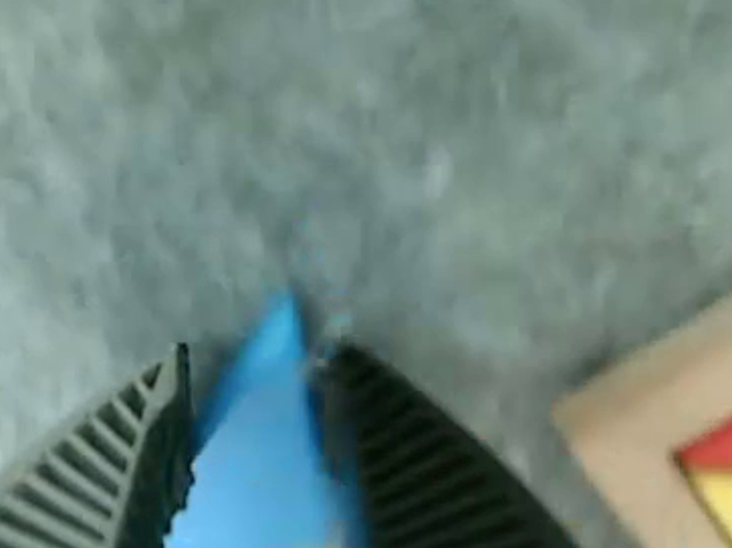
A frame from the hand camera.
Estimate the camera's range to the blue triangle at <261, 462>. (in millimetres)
117
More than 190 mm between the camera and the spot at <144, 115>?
no
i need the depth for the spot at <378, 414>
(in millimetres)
109
